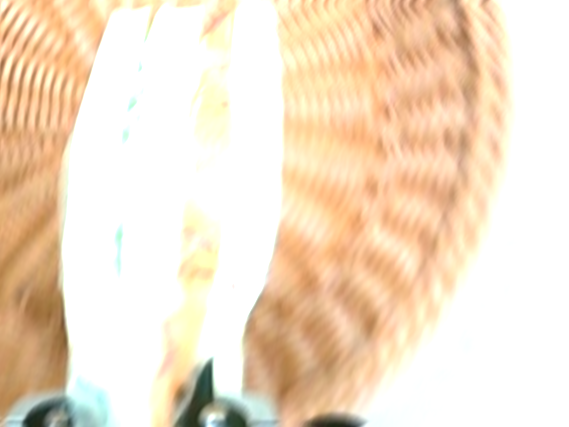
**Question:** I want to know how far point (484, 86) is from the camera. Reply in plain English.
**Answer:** The distance between the lens and point (484, 86) is 25.6 centimetres.

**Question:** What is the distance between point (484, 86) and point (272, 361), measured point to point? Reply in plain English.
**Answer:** The estimated distance from point (272, 361) to point (484, 86) is 14.2 centimetres.

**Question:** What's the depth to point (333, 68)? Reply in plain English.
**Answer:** Relative to the camera, point (333, 68) sits at a depth of 29.2 centimetres.

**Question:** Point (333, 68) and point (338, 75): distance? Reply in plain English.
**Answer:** Measured in 3D, the distance from point (333, 68) to point (338, 75) is 0.4 centimetres.

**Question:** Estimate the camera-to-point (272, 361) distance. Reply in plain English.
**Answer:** The distance between the lens and point (272, 361) is 29.7 centimetres.

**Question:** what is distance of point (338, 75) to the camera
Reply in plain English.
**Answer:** From the lens, point (338, 75) is about 29.3 centimetres away.

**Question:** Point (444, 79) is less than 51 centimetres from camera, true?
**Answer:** Yes

